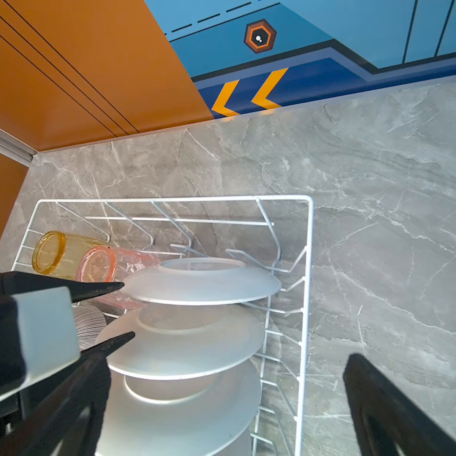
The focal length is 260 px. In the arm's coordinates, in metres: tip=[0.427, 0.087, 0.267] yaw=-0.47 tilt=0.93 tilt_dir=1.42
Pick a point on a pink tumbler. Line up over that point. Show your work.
Pink tumbler: at (111, 273)
Going straight down, the gripper lands at: (309, 345)
Gap right in the picture ≈ -0.218 m
Gap up in the picture ≈ 0.080 m
Picture right, in the arm's axes = (cos(yaw), sin(yaw)) = (cos(-0.47), sin(-0.47)) = (0.892, -0.453)
Picture up, in the arm's axes = (-sin(yaw), cos(yaw)) = (0.453, 0.892)
Move = gap right · picture right + gap up · picture up = -0.218 · (0.892, -0.453) + 0.080 · (0.453, 0.892) = (-0.158, 0.170) m
New position = tip + move = (0.427, 0.087) + (-0.158, 0.170) = (0.269, 0.257) m
Length of the move = √((-0.158)² + 0.170²) = 0.232 m
Lined up to begin with (within 0.02 m)? 0.232 ≥ 0.02, so no
